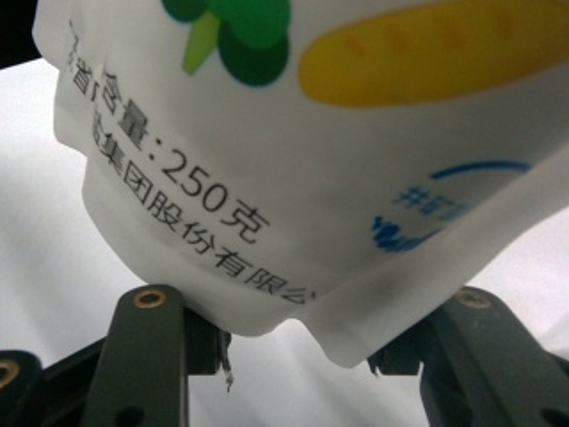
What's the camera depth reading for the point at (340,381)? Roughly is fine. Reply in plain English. It's roughly 134 millimeters from the lens.
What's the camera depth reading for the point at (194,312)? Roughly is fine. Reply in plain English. It's roughly 77 millimeters from the lens.
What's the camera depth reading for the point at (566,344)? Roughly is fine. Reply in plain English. It's roughly 148 millimeters from the lens.
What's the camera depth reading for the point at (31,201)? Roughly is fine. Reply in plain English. It's roughly 187 millimeters from the lens.
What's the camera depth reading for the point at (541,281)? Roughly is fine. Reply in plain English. It's roughly 166 millimeters from the lens.
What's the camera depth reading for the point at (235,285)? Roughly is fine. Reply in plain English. It's roughly 69 millimeters from the lens.
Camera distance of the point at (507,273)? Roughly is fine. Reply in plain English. That's 169 millimeters.
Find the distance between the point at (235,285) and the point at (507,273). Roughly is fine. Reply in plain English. I'd say 142 millimeters.
